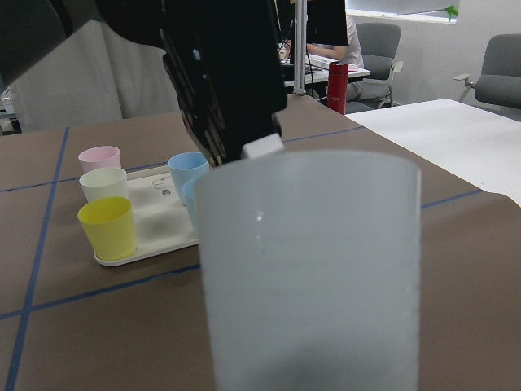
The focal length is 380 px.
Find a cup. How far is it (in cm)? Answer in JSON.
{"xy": [115, 243], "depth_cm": 56.1}
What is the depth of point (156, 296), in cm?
51.9
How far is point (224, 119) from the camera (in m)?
0.194
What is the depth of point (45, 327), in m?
0.476
